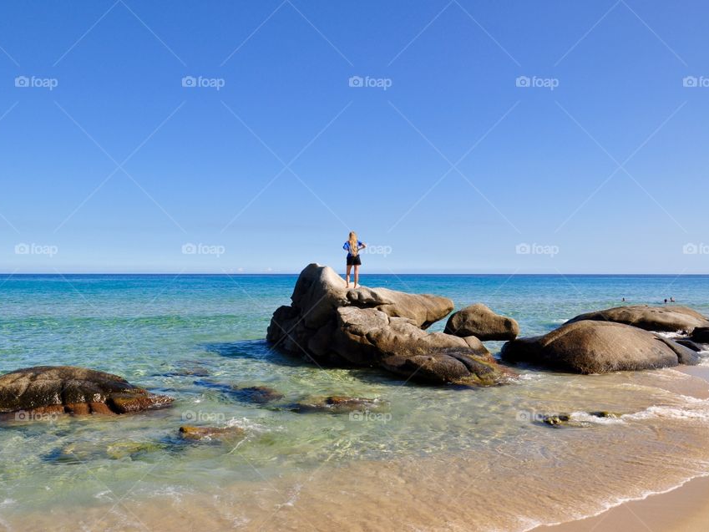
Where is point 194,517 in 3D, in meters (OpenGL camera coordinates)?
(-1.73, -2.72, -5.81)

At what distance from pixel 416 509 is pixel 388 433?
3.06m

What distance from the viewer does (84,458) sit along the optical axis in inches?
305

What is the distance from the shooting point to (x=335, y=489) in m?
6.53

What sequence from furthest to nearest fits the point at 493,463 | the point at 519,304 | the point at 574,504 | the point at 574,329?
the point at 519,304, the point at 574,329, the point at 493,463, the point at 574,504

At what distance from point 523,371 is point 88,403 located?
35.6 ft

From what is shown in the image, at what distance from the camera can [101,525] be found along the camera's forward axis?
5.64 metres

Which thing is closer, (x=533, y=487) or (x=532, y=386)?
(x=533, y=487)

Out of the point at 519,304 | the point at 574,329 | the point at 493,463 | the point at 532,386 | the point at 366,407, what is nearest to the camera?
the point at 493,463

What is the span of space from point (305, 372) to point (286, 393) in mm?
2881

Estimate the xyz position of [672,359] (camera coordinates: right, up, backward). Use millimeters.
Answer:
(9180, -2707, -15513)

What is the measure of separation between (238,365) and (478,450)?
32.0 feet

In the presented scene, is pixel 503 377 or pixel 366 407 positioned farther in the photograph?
pixel 503 377

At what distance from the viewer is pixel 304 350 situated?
17.7 metres

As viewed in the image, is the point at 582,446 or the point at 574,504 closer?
the point at 574,504

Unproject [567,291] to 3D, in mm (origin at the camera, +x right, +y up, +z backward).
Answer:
(27536, -3386, -69519)

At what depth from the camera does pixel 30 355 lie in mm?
17225

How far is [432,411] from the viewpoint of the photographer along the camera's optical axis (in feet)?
34.6

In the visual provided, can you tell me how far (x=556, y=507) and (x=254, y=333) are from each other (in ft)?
64.1

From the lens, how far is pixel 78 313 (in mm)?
33017

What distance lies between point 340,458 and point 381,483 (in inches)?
44.9

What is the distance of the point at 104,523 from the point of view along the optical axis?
569 centimetres

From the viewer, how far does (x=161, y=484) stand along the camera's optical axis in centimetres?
675
